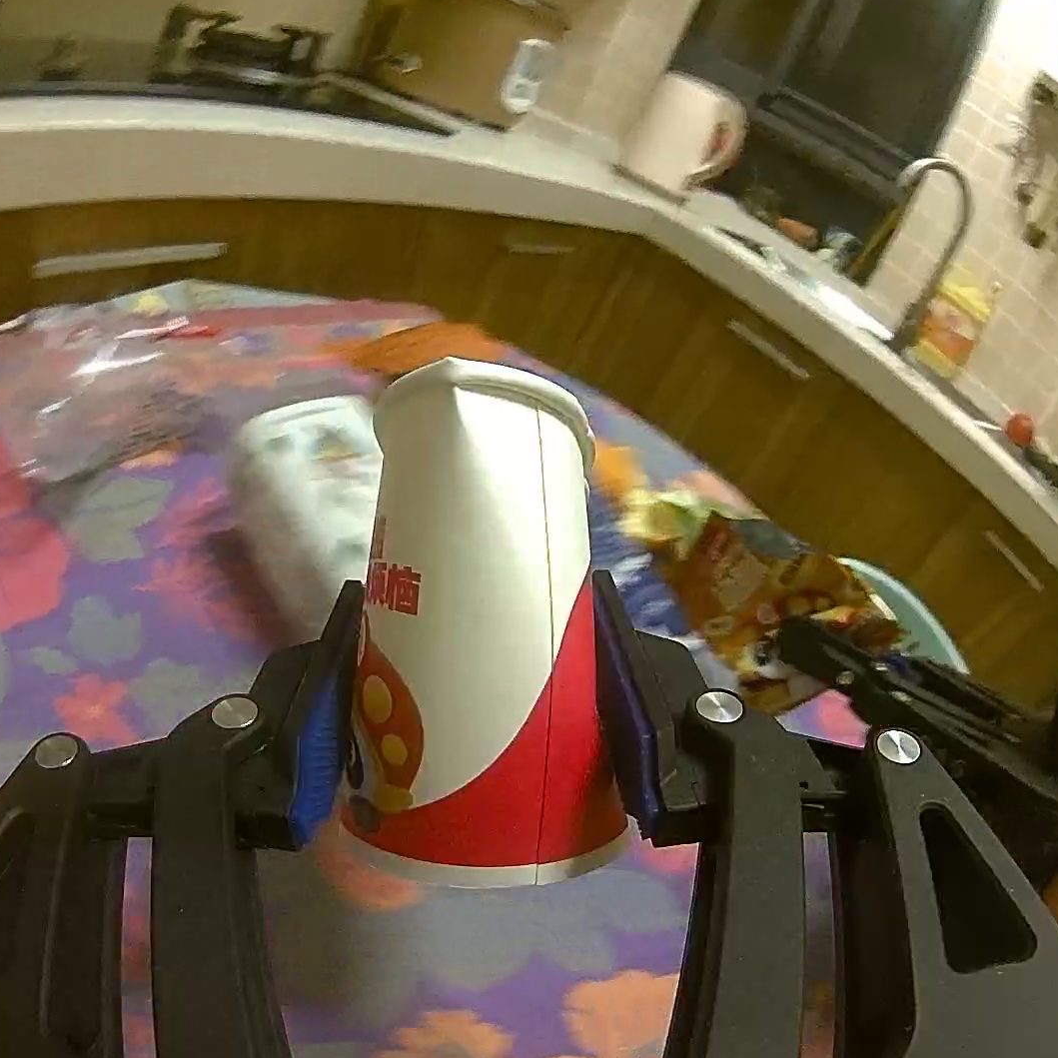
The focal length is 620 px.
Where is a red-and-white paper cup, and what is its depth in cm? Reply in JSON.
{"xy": [482, 621], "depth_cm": 8.5}
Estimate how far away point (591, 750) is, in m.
0.08
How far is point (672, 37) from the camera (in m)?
1.25
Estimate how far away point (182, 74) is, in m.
0.40
